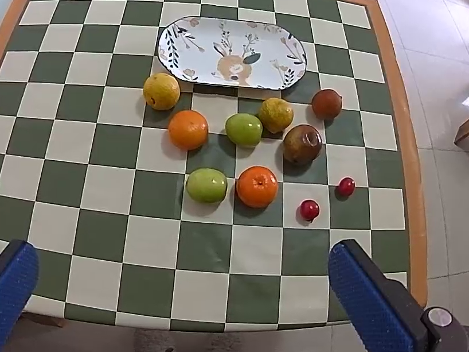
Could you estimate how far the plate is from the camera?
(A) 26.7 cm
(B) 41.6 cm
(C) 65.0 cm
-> C
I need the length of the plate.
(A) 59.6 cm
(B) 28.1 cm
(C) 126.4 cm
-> B
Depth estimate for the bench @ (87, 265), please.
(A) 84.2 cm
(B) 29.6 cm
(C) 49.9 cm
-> C
